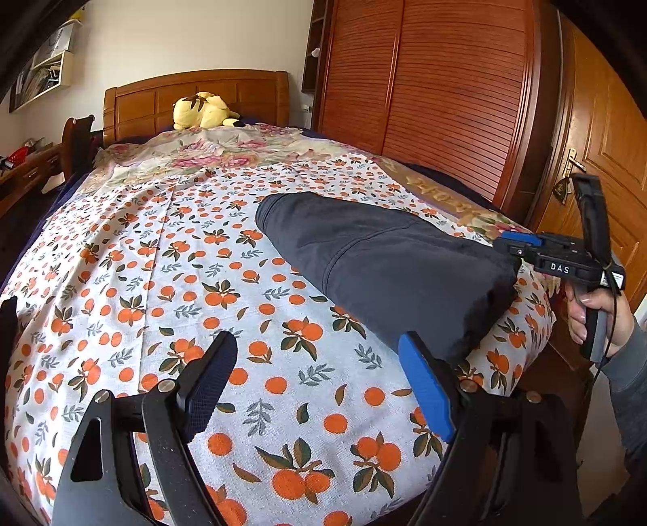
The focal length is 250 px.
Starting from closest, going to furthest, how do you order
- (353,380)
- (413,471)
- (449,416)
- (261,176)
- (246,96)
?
(449,416) → (413,471) → (353,380) → (261,176) → (246,96)

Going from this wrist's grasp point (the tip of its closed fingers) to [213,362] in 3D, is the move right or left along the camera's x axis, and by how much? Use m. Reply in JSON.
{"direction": "left", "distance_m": 0.041}

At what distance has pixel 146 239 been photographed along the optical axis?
387 millimetres

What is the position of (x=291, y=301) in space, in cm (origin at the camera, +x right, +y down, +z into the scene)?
(-3.3, 3.6, 30.8)

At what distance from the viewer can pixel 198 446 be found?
0.148m

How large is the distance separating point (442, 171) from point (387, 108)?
44.8 cm

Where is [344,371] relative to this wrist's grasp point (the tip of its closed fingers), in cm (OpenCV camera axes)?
(2.6, 6.2, 10.0)

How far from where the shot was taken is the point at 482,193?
0.750 meters

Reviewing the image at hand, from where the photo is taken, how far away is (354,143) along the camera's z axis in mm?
1271

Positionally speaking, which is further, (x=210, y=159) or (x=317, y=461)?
(x=210, y=159)

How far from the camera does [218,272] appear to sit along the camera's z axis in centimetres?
34.1

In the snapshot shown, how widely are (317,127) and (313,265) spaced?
1.592m

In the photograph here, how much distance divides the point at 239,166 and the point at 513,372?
0.924 meters

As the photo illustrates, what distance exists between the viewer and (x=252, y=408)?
0.189 m

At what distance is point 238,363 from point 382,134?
1227 millimetres

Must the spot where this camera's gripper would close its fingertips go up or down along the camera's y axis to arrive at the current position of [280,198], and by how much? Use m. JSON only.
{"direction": "up", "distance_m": 0.144}

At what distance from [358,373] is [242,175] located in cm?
67.1

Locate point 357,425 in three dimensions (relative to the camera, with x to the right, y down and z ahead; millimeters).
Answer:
(34, 130, 183)

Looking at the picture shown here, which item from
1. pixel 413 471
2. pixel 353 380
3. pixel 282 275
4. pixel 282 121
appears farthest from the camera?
pixel 282 121

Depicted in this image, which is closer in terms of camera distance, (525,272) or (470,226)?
(525,272)

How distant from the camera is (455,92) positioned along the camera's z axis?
68.2cm

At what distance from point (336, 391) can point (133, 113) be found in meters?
1.901

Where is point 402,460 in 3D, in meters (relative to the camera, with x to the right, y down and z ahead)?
(0.071, 0.158, 0.158)

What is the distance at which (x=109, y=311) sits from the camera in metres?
0.245

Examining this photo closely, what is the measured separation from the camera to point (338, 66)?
1.193 meters

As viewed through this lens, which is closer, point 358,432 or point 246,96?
point 358,432

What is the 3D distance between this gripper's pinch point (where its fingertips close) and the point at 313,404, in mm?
106
